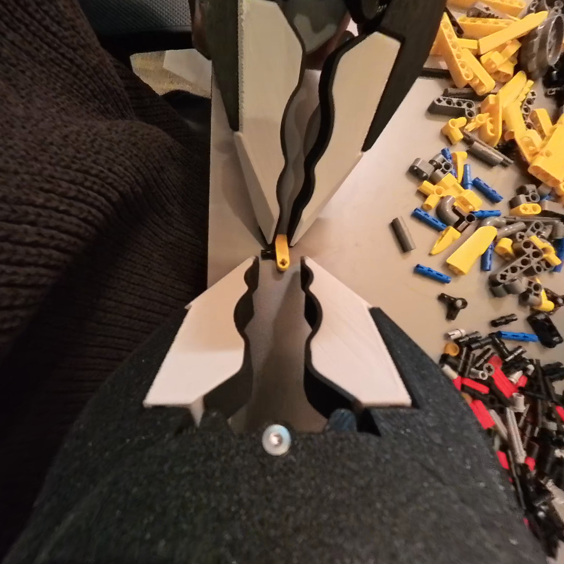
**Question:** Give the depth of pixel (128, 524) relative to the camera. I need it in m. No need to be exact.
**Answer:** 0.04 m.

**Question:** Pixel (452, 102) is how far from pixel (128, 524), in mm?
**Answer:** Estimated: 272 mm.

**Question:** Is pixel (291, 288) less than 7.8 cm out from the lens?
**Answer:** no

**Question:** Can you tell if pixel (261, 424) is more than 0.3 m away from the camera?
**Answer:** no

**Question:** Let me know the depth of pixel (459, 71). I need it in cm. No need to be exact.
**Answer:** It's roughly 18 cm from the lens.

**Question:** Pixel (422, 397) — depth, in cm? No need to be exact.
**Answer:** It's roughly 6 cm from the lens.

